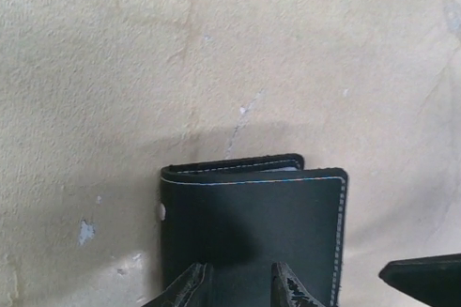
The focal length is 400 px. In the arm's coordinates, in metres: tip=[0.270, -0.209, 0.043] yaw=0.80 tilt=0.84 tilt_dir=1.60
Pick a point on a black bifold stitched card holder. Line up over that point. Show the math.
Black bifold stitched card holder: pixel (252, 209)
Going straight down, the gripper lands at: (223, 261)
Error right in the picture ≈ 0.012 m
Error up in the picture ≈ 0.020 m
Picture right, in the arm's axes = (cos(yaw), sin(yaw)) = (cos(0.80), sin(0.80)) = (0.697, 0.717)
Picture up, in the arm's axes = (-sin(yaw), cos(yaw)) = (-0.717, 0.697)
Move = error right · picture right + error up · picture up = 0.012 · (0.697, 0.717) + 0.020 · (-0.717, 0.697) = (-0.006, 0.023) m
New position = tip + move = (0.270, -0.209) + (-0.006, 0.023) = (0.264, -0.186) m
Distance to move = √((-0.006)² + 0.023²) = 0.024 m
Lined up before moving (within 0.02 m)? 0.024 ≥ 0.02, so no
